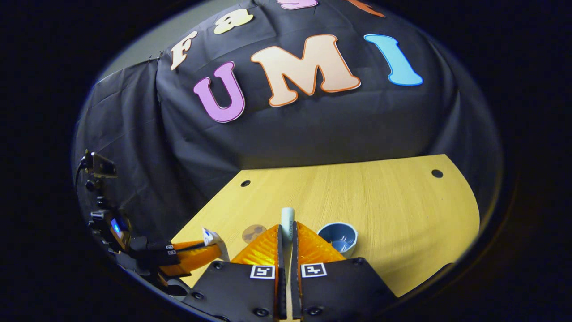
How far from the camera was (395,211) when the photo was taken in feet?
0.945

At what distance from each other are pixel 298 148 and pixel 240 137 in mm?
293

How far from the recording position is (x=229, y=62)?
1.491 feet

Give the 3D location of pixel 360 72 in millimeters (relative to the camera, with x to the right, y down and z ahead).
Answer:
(276, -375, 378)

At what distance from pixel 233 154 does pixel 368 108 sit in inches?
27.09

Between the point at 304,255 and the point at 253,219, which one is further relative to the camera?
the point at 253,219

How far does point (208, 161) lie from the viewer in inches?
28.93

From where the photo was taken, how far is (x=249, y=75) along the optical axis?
49.7cm

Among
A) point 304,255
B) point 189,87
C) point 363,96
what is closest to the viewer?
point 304,255

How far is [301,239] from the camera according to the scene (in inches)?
3.89

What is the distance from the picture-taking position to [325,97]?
0.482 metres

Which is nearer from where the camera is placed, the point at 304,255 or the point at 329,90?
the point at 304,255

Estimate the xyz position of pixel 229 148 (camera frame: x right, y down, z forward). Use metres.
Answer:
(-0.298, -0.079, 0.712)

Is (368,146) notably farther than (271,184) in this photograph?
No

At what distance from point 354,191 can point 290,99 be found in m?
0.456

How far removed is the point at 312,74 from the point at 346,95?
156 mm

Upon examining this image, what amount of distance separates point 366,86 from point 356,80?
44 millimetres

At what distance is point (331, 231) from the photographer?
0.827 ft

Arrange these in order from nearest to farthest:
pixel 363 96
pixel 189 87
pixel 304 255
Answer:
pixel 304 255 → pixel 363 96 → pixel 189 87

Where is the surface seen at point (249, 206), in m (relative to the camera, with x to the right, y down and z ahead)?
(-0.143, 0.199, 0.522)

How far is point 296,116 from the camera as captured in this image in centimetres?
56.0

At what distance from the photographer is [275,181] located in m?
0.641

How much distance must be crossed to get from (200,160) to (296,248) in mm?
810
